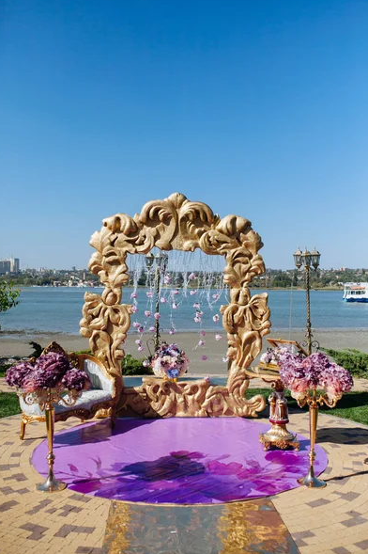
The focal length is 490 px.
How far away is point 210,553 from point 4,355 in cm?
1614

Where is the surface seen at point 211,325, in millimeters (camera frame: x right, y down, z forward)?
(1732, 3058, 30622)

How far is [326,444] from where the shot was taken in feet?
23.0

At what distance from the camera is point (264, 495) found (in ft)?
17.0

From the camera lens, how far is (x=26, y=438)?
7.14m

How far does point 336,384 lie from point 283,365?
678 mm

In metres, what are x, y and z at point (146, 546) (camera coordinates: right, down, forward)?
(-0.31, 2.28, 4.13)

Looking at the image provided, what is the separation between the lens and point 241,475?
18.8 ft

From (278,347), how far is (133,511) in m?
3.48

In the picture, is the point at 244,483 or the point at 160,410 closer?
the point at 244,483

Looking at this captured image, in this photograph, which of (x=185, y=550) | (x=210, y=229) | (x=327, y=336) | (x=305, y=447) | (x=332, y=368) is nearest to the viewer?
(x=185, y=550)

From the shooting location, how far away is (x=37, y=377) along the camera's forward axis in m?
5.04

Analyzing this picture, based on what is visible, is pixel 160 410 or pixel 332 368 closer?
pixel 332 368

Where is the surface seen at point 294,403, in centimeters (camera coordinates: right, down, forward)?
(217, 250, 965)

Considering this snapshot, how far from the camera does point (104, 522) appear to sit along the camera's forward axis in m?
4.57

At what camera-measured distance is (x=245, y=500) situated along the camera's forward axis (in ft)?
16.5

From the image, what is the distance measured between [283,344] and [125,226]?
12.6 feet

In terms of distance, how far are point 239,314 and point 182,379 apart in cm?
361

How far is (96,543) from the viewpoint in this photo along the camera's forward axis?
4204 mm

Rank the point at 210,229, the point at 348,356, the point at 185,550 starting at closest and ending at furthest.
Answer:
the point at 185,550
the point at 210,229
the point at 348,356

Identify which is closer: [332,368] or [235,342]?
[332,368]

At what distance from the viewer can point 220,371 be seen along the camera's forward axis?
564 inches

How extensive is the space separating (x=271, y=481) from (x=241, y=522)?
3.73 ft
